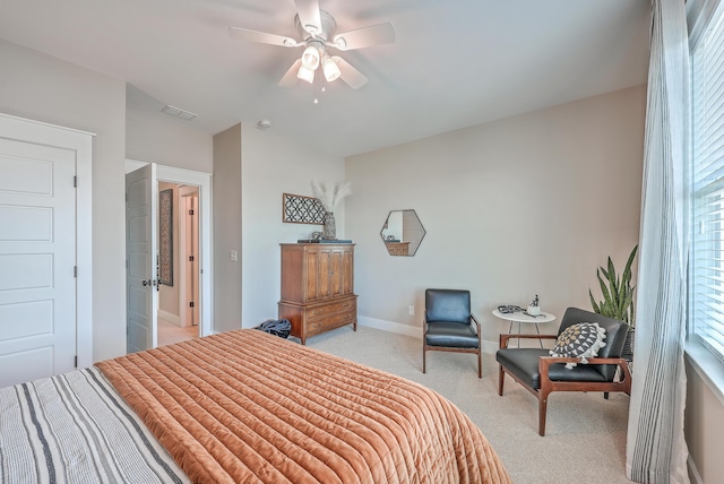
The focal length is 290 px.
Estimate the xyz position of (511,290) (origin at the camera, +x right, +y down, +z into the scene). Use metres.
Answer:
(1.72, 0.55, 3.34)

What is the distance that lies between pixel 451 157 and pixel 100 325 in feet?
13.4

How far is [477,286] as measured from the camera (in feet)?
11.8

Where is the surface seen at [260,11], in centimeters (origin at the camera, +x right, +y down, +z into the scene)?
(-64, -146, 184)

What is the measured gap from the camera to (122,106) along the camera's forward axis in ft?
8.50

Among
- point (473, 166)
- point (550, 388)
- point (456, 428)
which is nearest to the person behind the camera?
point (456, 428)

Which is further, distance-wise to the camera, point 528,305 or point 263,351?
point 528,305

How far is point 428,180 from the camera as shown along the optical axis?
3992 millimetres

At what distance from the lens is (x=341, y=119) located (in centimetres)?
342

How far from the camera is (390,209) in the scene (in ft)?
14.4

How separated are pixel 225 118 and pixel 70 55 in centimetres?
132

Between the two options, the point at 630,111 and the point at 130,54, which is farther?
the point at 630,111

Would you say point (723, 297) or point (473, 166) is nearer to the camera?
point (723, 297)

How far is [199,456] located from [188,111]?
11.3 ft

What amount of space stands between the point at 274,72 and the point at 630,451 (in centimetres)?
359

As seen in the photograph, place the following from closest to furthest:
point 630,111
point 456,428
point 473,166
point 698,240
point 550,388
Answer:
1. point 456,428
2. point 698,240
3. point 550,388
4. point 630,111
5. point 473,166

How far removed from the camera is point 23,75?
2.17 meters

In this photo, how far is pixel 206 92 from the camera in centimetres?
280

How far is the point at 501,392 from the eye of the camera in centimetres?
251

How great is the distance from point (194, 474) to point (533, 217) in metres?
3.50

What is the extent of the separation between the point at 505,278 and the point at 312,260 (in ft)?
7.75

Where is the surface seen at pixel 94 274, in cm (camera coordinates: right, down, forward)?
(-227, 27, 246)

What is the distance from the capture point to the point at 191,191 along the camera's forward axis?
4.45 meters
